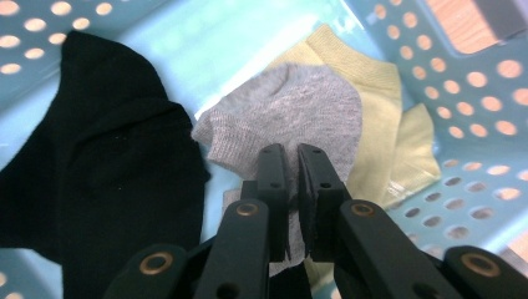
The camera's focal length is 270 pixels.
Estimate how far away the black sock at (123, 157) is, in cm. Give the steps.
True span ≈ 13.1 cm
Edge pixels: (63, 281), (161, 82)
Apparent span = √((161 - 63)² + (281 - 82)²) = 222 px
Distance from the camera = focal length · true span / apparent span = 270 · 13.1 / 222 = 15.9 cm
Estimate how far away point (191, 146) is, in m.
0.163
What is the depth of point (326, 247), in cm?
8.0
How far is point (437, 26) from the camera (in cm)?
14.0
